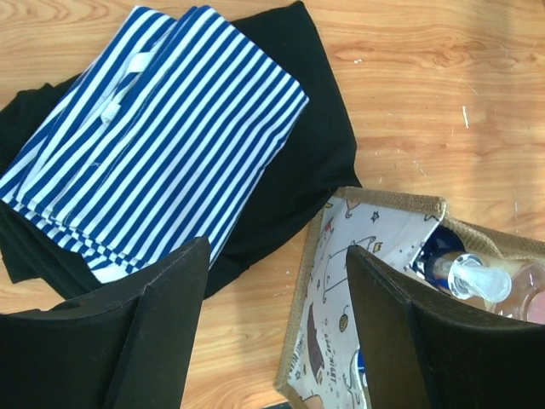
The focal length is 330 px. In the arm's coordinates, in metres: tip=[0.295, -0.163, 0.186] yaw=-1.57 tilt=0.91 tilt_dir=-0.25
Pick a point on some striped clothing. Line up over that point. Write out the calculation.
Striped clothing: pixel (170, 136)
Where the gripper would land: (229, 228)
Gap right in the picture ≈ -0.048 m
Gap up in the picture ≈ 0.069 m
Picture right, in the arm's axes = (cos(yaw), sin(yaw)) = (cos(-1.57), sin(-1.57)) = (0.001, -1.000)
Picture up, in the arm's axes = (-sin(yaw), cos(yaw)) = (1.000, 0.001)
Move = gap right × picture right + gap up × picture up = -0.048 × (0.001, -1.000) + 0.069 × (1.000, 0.001) = (0.069, 0.048) m
New position = tip + move = (0.295, -0.163) + (0.069, 0.048) = (0.364, -0.115) m
Length of the move = √(0.069² + 0.048²) = 0.084 m
Lined up already (within 0.02 m)? 0.084 ≥ 0.02, so no
